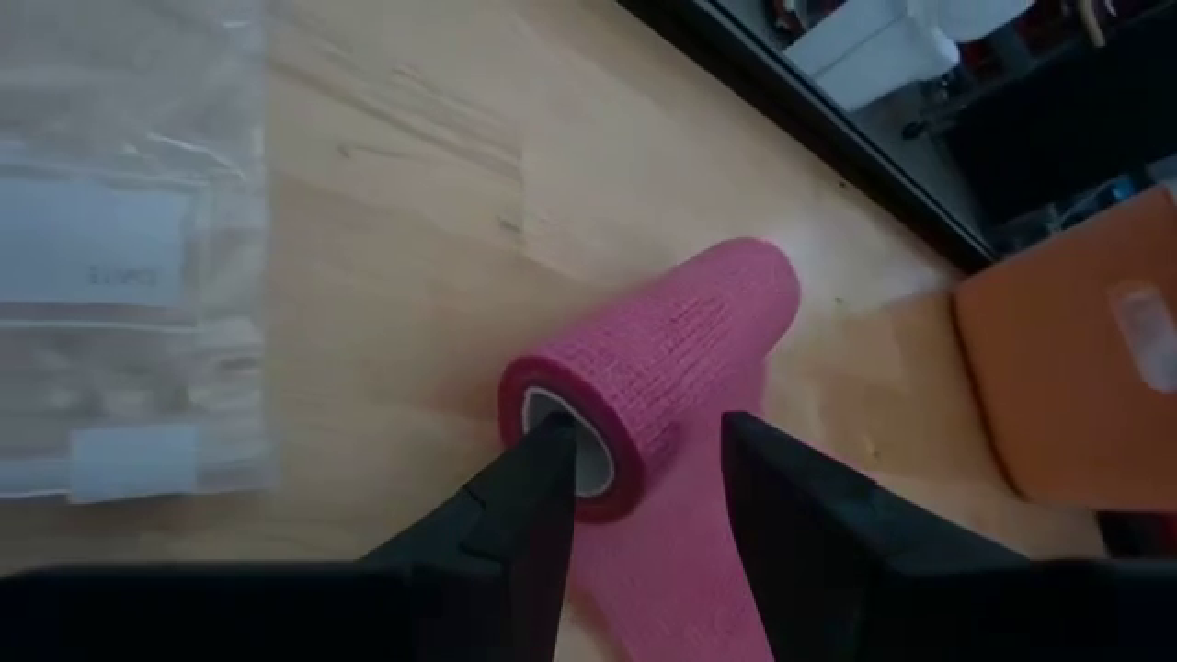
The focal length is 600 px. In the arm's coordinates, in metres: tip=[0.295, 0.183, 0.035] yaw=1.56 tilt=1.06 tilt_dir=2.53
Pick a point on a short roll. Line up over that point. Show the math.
Short roll: at (662, 359)
Spot straight below the gripper: (643, 441)
Error right in the picture: about 0.008 m
Error up in the picture: about 0.019 m
Picture right, in the arm's axes = (cos(yaw), sin(yaw)) = (cos(1.56), sin(1.56)) = (0.011, 1.000)
Picture up, in the arm's axes = (-sin(yaw), cos(yaw)) = (-1.000, 0.011)
Move = error right * picture right + error up * picture up = 0.008 * (0.011, 1.000) + 0.019 * (-1.000, 0.011) = (-0.019, 0.008) m
Target = tip + move = (0.295, 0.183) + (-0.019, 0.008) = (0.276, 0.191) m
Length of the move = sqrt((-0.019)^2 + 0.008^2) = 0.021 m
Lined up before moving (within 0.02 m)? 0.021 >= 0.02, so no
